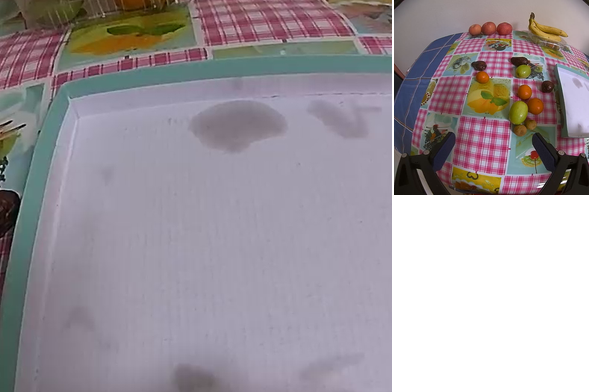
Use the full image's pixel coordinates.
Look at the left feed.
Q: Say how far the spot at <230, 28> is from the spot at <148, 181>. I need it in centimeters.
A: ~17.6 cm.
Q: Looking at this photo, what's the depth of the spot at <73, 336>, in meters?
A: ~0.206 m.
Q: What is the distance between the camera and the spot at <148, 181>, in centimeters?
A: ~26.5 cm.
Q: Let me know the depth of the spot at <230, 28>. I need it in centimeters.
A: ~36.6 cm.
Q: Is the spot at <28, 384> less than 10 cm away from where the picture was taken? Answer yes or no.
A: No.
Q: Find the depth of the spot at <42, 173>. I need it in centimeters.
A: ~25.4 cm.
